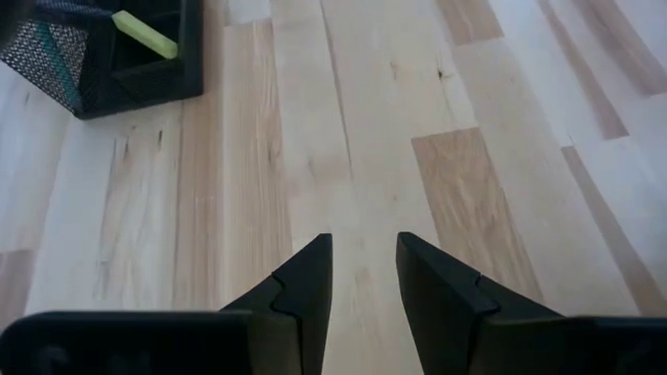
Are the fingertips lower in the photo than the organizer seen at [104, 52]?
Yes.
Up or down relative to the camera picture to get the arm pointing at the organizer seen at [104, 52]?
Up.
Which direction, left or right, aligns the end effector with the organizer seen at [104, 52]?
Left.
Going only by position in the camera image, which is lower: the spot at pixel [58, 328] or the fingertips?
The spot at pixel [58, 328].
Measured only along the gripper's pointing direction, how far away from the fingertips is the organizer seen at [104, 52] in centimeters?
About 16.0 centimetres.
